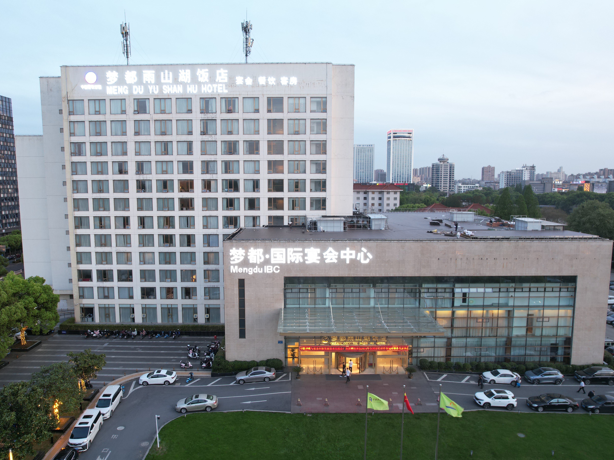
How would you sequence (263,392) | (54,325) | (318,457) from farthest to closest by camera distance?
(54,325)
(263,392)
(318,457)

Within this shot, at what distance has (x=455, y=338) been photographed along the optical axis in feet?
121

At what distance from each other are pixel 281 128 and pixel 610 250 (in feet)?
124

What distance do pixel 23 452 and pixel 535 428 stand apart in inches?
1372

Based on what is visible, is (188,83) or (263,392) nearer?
(263,392)

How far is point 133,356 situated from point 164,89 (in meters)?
33.2

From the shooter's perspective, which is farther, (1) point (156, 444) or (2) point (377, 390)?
(2) point (377, 390)

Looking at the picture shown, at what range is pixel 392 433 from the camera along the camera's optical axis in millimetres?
27138

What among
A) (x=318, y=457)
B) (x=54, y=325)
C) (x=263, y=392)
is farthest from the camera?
(x=54, y=325)

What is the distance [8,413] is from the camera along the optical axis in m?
22.1

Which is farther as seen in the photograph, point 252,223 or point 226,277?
point 252,223

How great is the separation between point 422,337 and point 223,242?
22019 mm

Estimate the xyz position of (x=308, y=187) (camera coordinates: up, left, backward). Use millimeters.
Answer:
(5707, -122, -50610)

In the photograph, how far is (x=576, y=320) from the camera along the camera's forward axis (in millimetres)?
36882

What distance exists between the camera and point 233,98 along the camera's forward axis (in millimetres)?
48575

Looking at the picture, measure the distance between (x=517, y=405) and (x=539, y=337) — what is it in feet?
29.0

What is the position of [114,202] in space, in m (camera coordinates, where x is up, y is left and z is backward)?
(3.66, 26.01, -49.49)

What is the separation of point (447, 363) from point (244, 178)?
1273 inches

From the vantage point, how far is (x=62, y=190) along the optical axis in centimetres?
5133

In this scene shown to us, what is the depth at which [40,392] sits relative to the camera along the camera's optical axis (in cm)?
2375

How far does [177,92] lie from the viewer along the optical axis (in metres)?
48.1

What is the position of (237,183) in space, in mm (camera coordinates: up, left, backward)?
(6260, 9364, -49872)

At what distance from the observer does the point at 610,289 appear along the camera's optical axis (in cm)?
6808
